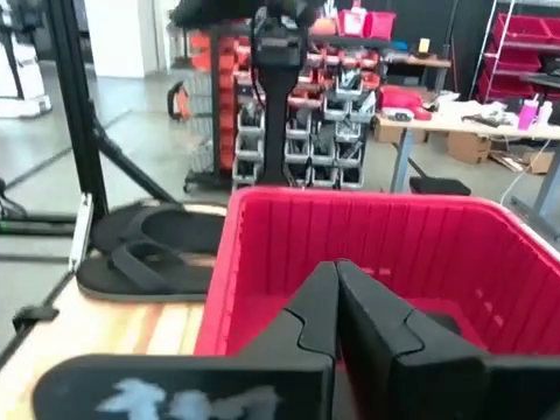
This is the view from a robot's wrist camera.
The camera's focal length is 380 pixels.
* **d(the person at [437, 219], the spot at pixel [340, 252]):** person not visible
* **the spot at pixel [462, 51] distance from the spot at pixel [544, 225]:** 7.5 feet
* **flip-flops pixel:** [145, 259]
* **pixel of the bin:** [389, 250]
